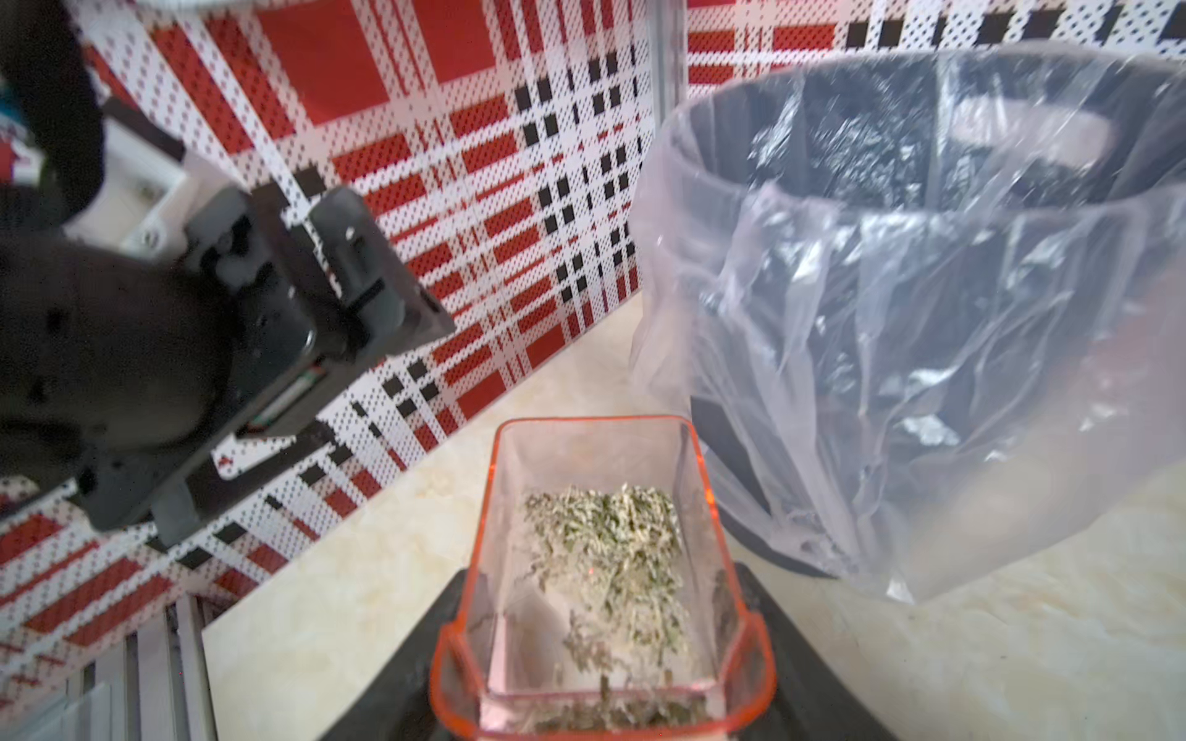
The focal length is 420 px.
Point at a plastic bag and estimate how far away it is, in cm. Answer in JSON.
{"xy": [897, 255], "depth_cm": 13.6}
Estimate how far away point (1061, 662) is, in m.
0.27
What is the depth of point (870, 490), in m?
0.19
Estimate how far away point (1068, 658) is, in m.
0.27
